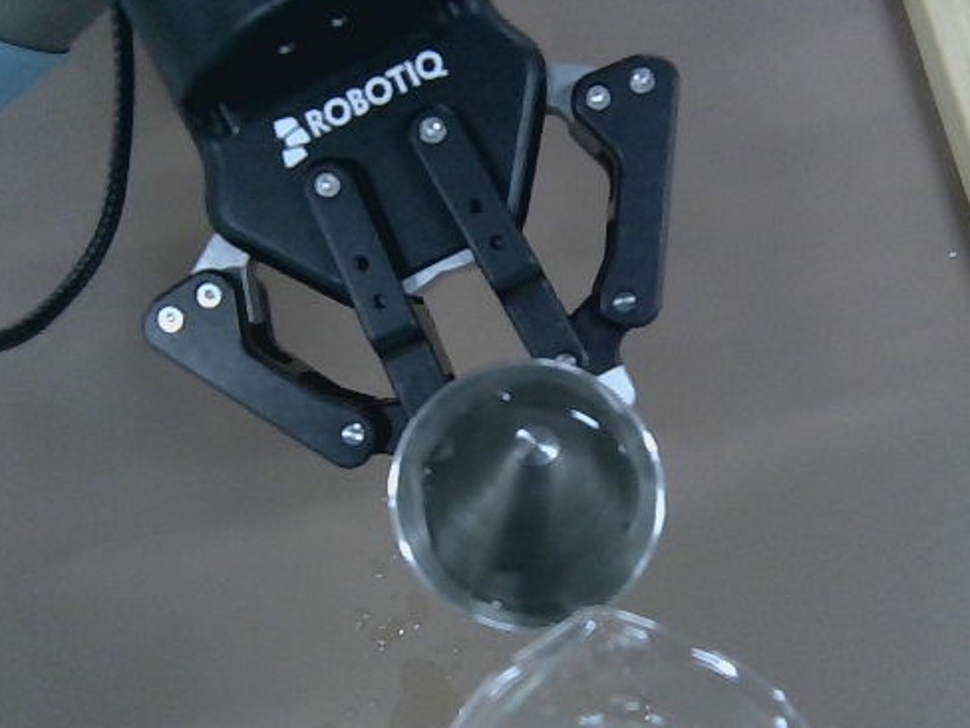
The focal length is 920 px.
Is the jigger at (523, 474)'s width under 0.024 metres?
no

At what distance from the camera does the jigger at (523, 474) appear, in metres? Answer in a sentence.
From the viewpoint of this photo, the jigger at (523, 474) is 0.174 metres away.

